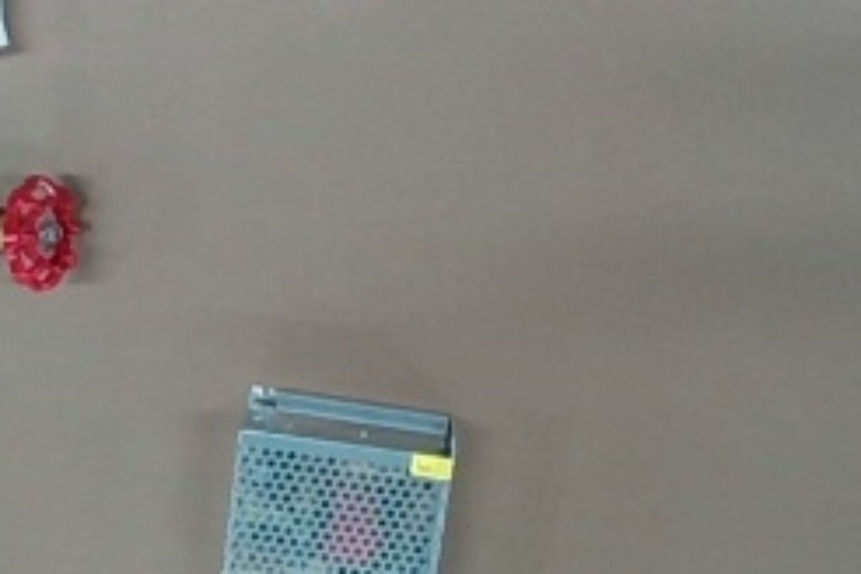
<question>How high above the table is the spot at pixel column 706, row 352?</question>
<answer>about 0.0 cm</answer>
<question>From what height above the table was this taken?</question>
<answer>about 61.6 cm</answer>
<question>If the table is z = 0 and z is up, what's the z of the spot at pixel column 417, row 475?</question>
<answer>about 3.3 cm</answer>
